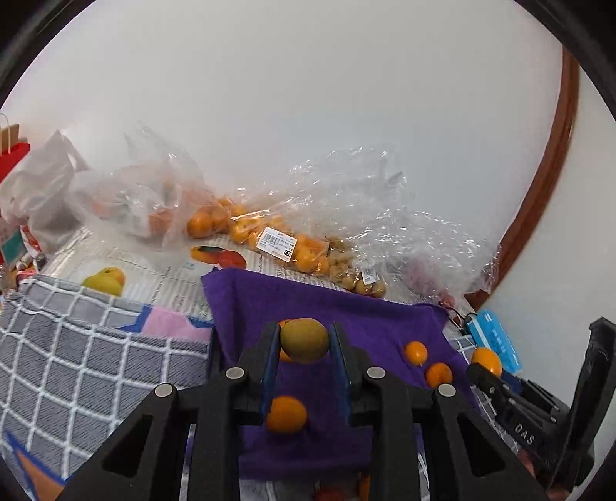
Which object has the greater depth, pixel 310,302 or the greenish-brown fruit at 304,339?
pixel 310,302
What's the depth of pixel 245,222 in this frame (cm)? Digits only.
36.0
how much further is pixel 238,166 than pixel 351,377 from the cam
Give it in cm. Digits only.
28.9
